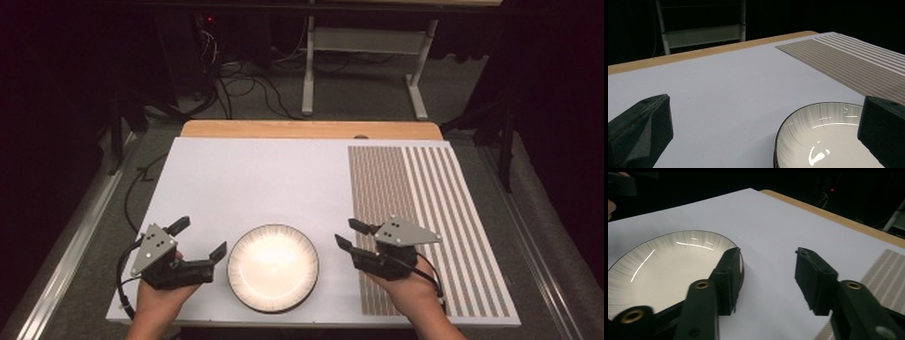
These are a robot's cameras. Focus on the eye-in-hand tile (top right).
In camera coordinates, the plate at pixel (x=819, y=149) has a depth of 9.3 in.
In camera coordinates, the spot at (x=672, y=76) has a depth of 15.2 in.
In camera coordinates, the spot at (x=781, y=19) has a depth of 67.6 in.
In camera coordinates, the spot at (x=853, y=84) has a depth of 15.5 in.
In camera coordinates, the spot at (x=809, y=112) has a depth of 9.9 in.
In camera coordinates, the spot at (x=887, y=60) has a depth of 19.9 in.
